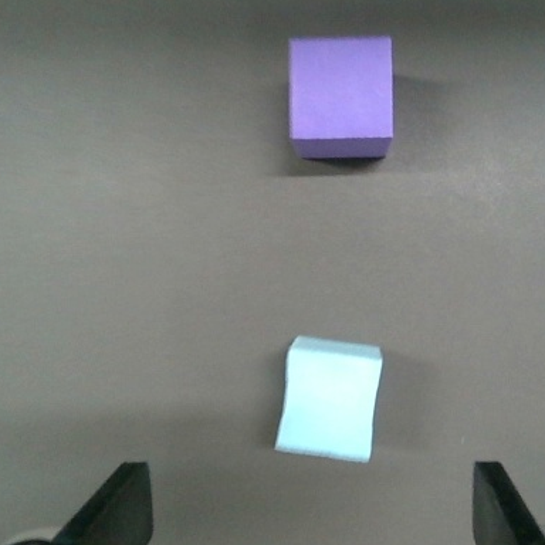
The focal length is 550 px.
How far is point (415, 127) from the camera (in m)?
0.386
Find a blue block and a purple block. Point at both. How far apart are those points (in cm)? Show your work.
Blue block: at (329, 398), depth ≈ 36.1 cm
Purple block: at (342, 91), depth ≈ 33.3 cm
Gap across the image ≈ 19.2 cm
Depth gap = 36.1 - 33.3 = 2.8 cm
Total distance = √(gap across the image² + depth gap²) = √(19.2² + 2.8²) = 19.4 cm
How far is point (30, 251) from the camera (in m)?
0.395
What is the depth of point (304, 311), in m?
0.393
